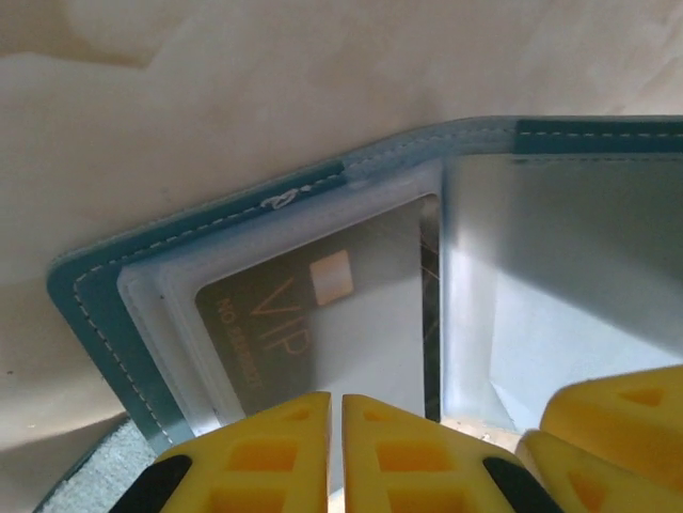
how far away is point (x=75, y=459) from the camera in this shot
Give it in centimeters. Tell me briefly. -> Measured from the camera, point (x=75, y=459) is 9.1 centimeters away.
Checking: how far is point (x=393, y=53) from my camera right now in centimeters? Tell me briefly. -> The z-distance from the camera to point (x=393, y=53) is 8.4 centimeters.
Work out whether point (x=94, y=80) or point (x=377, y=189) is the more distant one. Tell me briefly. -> Seen from the camera, of point (x=94, y=80) and point (x=377, y=189) the further one is point (x=377, y=189).
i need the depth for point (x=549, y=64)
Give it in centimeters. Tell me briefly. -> The range from the camera to point (x=549, y=64) is 10.5 centimeters.
